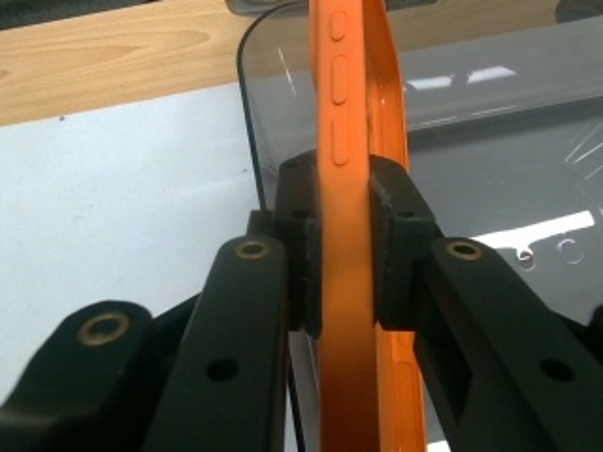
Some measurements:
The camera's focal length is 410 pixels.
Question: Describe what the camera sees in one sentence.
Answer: A black gripper is holding an orange phone case edge-on above a clear plastic container on a white and wood-look surface.

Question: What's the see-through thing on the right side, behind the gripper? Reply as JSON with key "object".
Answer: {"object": "clear plastic container"}

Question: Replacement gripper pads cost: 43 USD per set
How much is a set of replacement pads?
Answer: 43 USD

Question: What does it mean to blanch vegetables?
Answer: Boil briefly, then chill in ice water.

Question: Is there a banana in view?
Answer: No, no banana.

Question: Which is the more faraway one, the spot at pixel (55,91) or the spot at pixel (415,302)?
Answer: the spot at pixel (55,91)

Question: what depth is the orange phone case at (353,189) at
Measure in centimeters.
Answer: 9.5 centimeters

Question: Which object lies further away from the lens, the spot at pixel (571,392) or the spot at pixel (577,281)?
Answer: the spot at pixel (577,281)

